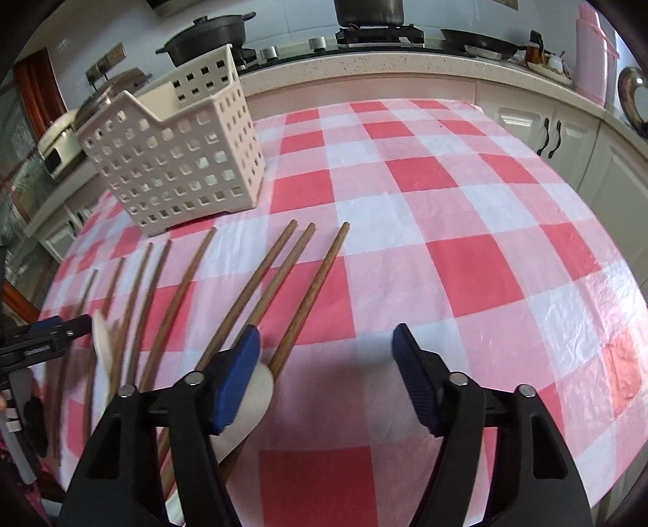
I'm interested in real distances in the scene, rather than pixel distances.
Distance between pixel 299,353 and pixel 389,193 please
around 5.7 in
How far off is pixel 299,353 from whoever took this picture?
around 5.1 in
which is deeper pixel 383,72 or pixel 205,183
pixel 383,72
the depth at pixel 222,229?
around 8.1 in
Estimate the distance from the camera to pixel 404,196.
around 7.6 in
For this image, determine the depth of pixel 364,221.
around 7.1 in
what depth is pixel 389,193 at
around 7.8 in
